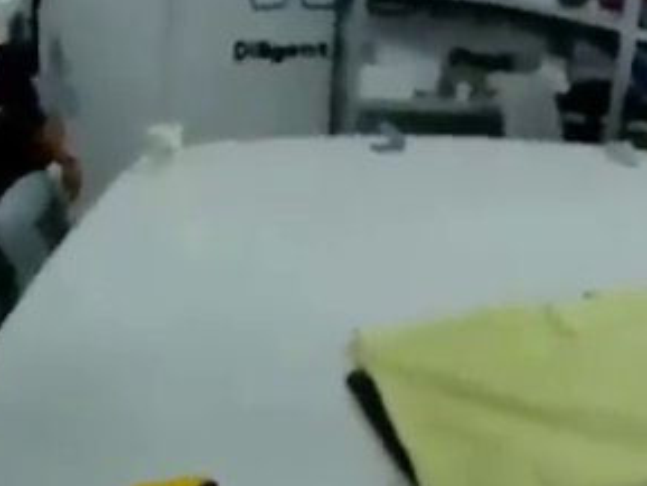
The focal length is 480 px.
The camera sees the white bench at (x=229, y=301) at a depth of 43.9 cm.
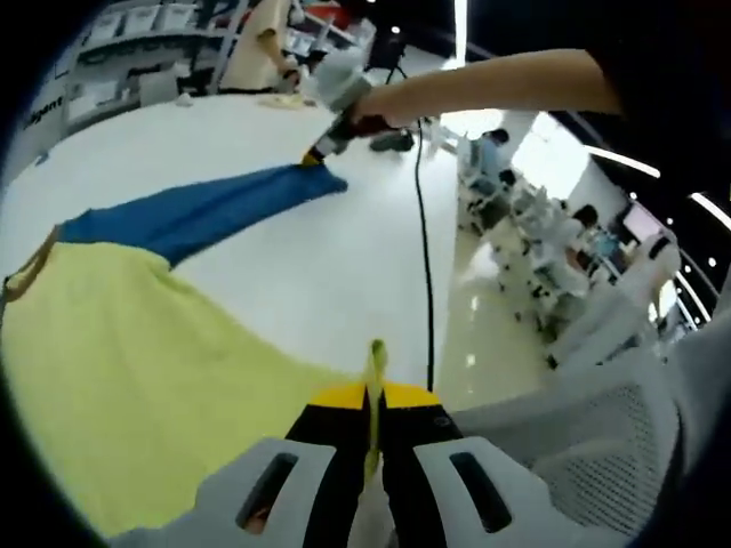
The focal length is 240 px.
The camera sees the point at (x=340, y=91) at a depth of 25.2 cm.
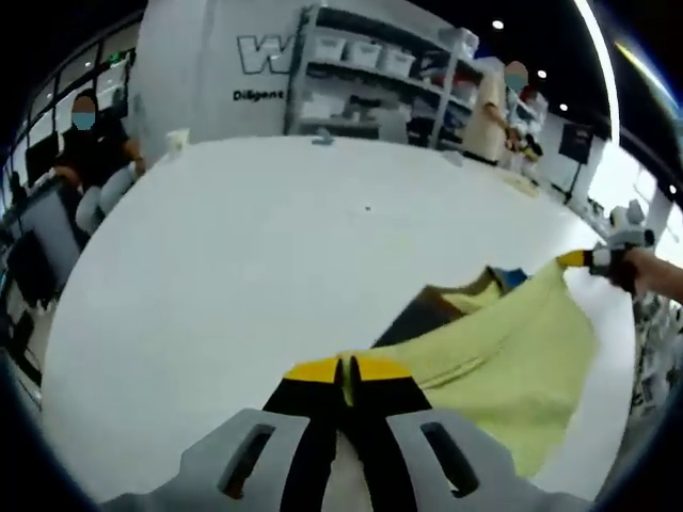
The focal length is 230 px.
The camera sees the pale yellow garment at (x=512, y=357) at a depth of 14.9 cm.
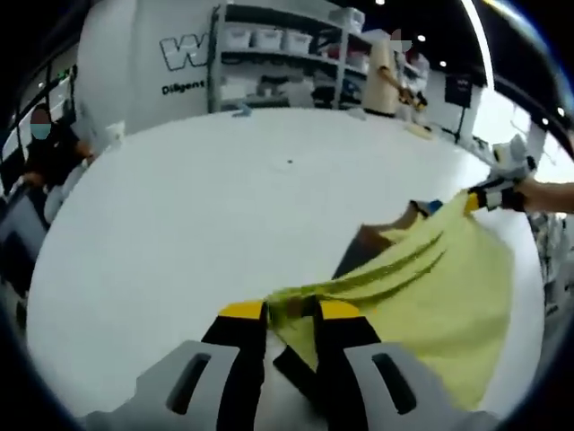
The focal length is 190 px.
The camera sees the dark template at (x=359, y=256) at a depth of 16.1 cm.
